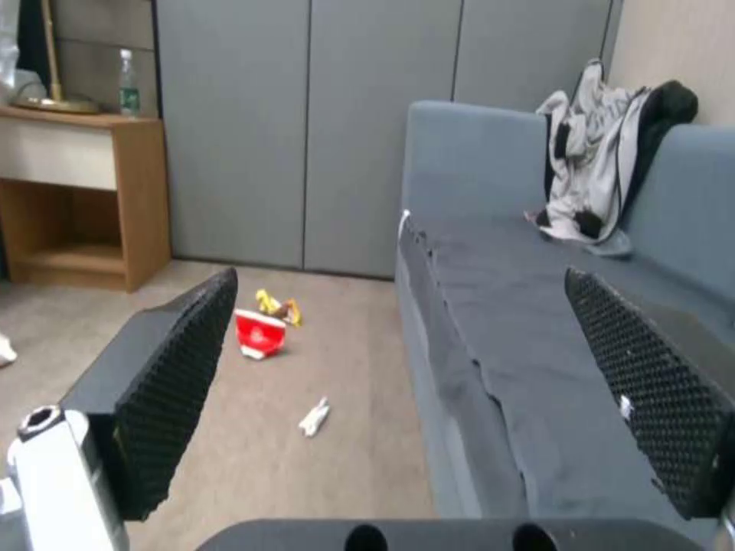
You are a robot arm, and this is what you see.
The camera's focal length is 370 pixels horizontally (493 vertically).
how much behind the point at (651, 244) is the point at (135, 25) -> 37.6 centimeters
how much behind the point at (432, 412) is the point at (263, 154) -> 83.6 centimeters
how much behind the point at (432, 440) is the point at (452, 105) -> 66.4 centimeters
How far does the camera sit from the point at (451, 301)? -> 66.0 centimeters
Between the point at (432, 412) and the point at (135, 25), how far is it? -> 151.0 centimeters
